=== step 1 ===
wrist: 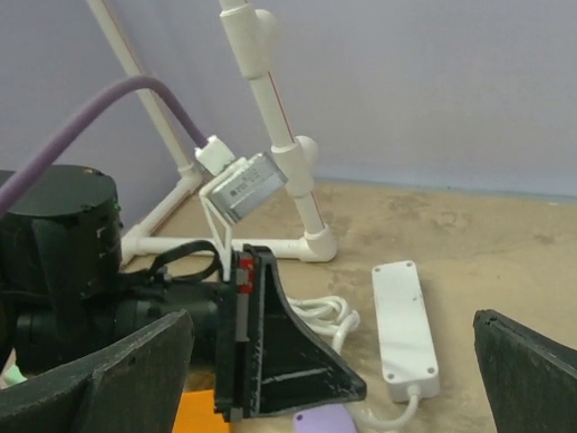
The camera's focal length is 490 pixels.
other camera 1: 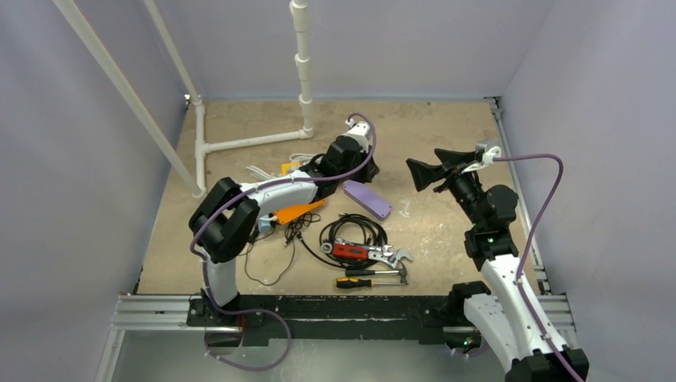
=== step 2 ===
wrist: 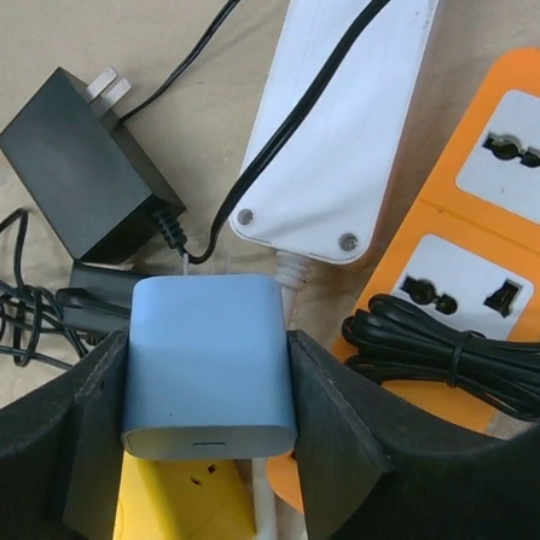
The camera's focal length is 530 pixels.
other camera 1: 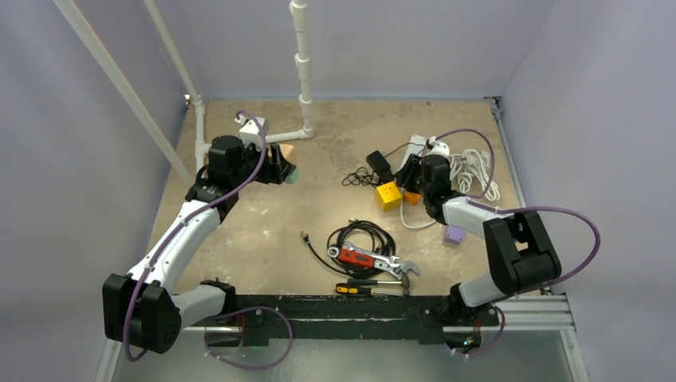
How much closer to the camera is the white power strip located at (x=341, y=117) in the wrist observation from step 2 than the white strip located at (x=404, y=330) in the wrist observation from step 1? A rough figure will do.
298mm
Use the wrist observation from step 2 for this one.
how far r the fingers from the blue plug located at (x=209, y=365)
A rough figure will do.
roughly 21mm
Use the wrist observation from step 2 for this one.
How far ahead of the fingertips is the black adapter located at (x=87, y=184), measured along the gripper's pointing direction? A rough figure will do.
roughly 78mm
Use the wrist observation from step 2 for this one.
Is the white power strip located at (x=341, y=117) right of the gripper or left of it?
right
